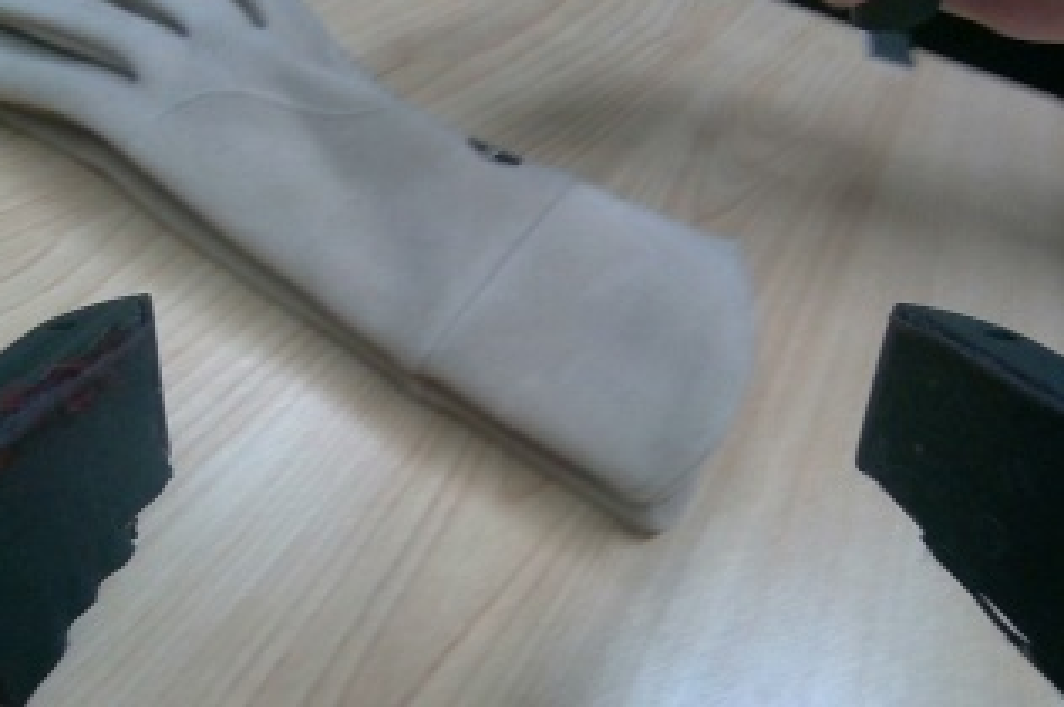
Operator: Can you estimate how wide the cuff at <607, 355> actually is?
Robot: Approximately 57 millimeters.
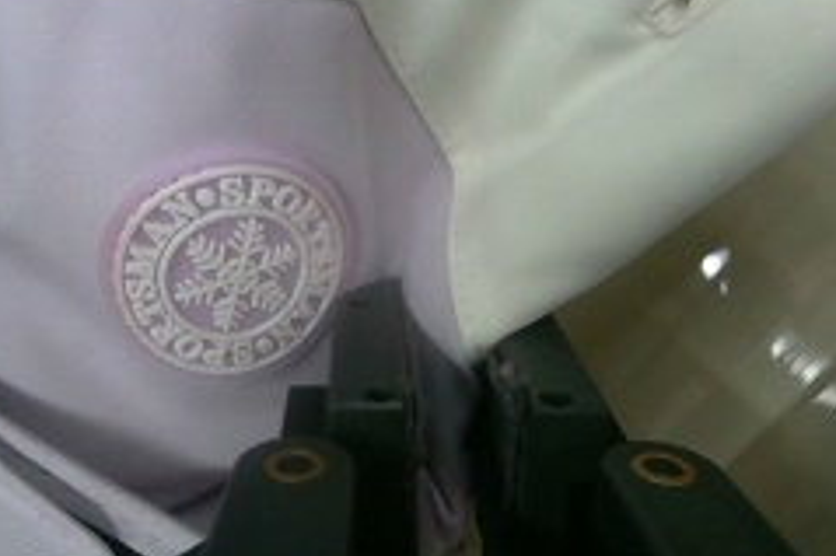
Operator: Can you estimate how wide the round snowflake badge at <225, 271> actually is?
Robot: Approximately 26 millimeters.
